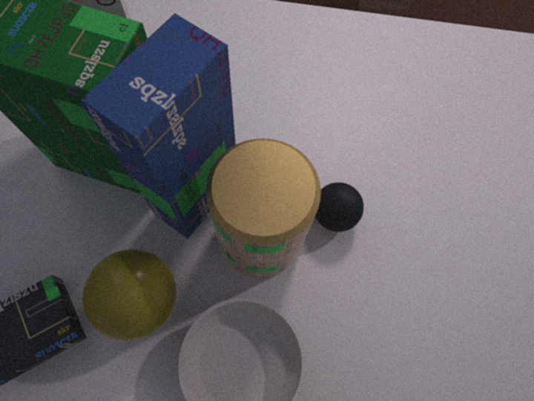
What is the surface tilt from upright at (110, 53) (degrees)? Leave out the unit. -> 90
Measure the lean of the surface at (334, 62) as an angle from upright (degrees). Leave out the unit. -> 90
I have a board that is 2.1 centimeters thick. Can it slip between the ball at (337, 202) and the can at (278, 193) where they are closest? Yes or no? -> no
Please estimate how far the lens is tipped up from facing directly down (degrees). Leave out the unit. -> 22
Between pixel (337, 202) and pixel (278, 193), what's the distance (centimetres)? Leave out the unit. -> 8.8
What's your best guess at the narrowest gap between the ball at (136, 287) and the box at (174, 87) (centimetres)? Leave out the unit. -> 2.9
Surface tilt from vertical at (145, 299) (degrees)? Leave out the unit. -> 54
